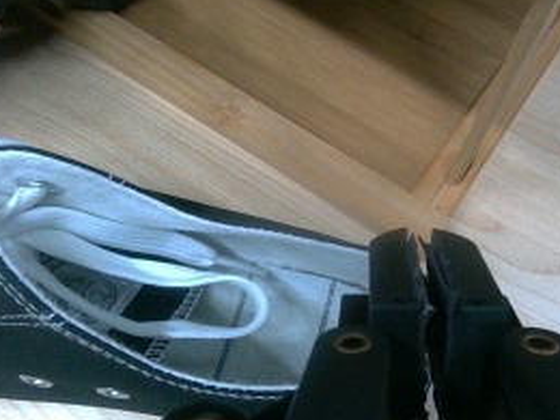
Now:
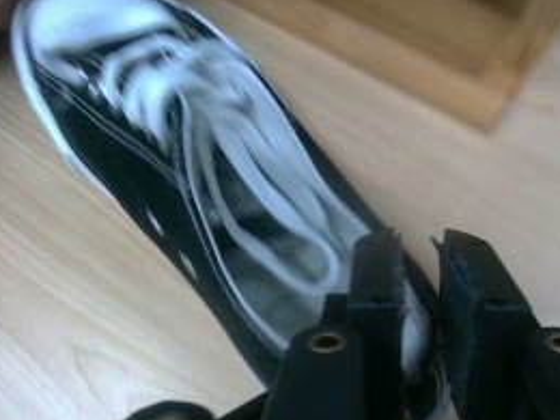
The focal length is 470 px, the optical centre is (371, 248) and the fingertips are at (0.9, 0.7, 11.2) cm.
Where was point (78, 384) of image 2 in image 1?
out of view
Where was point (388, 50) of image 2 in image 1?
[311, 152]
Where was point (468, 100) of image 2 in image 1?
[404, 218]
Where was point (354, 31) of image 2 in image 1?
[270, 123]
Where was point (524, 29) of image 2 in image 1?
[473, 128]
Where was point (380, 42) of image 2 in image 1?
[301, 140]
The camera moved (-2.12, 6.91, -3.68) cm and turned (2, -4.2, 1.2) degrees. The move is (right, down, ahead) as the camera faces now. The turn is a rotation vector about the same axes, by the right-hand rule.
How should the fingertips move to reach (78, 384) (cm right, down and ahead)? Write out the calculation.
Match in image 1: out of view, so can't triangulate
Depth: about 18.0 cm
Right of the camera: about -11.4 cm
Down from the camera: about 5.3 cm
From the fingertips = (right, down, depth) - fingertips = (-11.4, 5.3, 18.0) - (0.9, 0.7, 11.2) = (-12.3, 4.6, 6.8) cm
If I closed now, would that point be between the fingertips? no
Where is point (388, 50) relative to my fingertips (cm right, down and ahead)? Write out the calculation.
Match in image 1: (311, 152)
Lens distortion: small
With the camera's turn undone = (311, 152) rotated by (-2, 4.2, -1.2) degrees = (344, 170)
Parallax in y = 170 - 50 = 120 px
Pixels from centre = 170 - 248 = -78 px
Depth = (focal length * move down - pixels from centre * move ahead) / parallax = (470 * 6.91 - (-78) * (-3.68)) / 120 = (3247.7 - 287.04) / 120 = 2960.66 / 120 = 24.7 cm
Right of the camera = (x - centre x) * depth / focal length = (388 - 371) * 24.7 / 470 = 0.9 cm
Down from the camera = (y - centre y) * depth / focal length = (50 - 248) * 24.7 / 470 = -10.4 cm
From the fingertips = (right, down, depth) - fingertips = (0.9, -10.4, 24.7) - (0.9, 0.7, 11.2) = (0.0, -11.1, 13.5) cm
If I closed now, would that point be between the fingertips? no
